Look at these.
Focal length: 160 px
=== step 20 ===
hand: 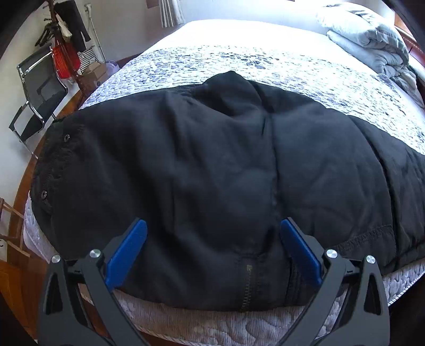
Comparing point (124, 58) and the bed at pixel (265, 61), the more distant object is point (124, 58).
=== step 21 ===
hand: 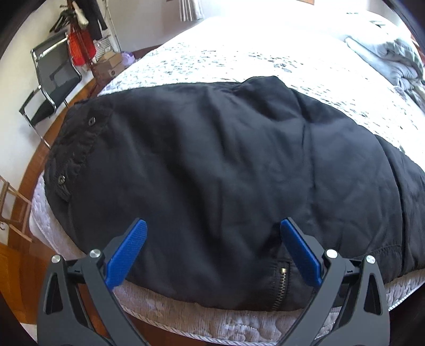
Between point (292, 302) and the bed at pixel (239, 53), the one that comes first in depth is point (292, 302).
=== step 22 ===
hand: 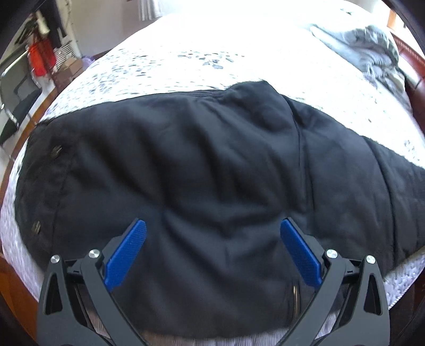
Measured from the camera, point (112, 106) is 137 mm away.
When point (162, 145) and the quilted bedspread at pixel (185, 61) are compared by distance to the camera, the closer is point (162, 145).
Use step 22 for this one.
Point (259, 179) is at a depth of 126 mm.
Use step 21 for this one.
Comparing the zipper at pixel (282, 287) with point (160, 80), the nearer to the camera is the zipper at pixel (282, 287).
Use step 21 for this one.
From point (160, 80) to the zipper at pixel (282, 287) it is 404 mm.
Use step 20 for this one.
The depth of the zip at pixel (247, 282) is 102 mm.
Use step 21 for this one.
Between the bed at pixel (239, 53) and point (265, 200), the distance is 460 mm.
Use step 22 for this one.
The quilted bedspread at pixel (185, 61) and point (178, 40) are 275 mm apart.
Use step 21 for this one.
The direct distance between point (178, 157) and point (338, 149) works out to 166 mm.
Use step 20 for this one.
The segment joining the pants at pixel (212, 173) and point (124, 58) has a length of 2651 mm.
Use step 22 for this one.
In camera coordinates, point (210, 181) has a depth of 125 mm.
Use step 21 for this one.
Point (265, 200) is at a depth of 124 mm.
